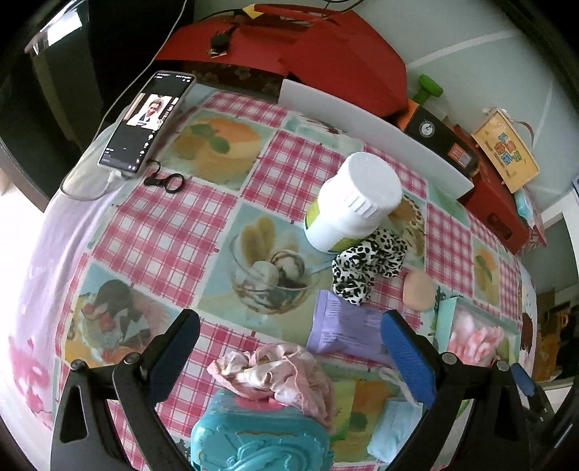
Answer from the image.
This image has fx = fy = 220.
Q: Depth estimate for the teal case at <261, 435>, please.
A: 0.086 m
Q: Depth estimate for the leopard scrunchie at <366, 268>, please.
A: 0.207 m
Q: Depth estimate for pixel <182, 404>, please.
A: 0.145 m
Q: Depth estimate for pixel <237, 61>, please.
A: 0.278 m
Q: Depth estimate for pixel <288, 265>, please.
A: 0.214 m
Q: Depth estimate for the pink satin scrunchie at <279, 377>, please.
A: 0.135 m
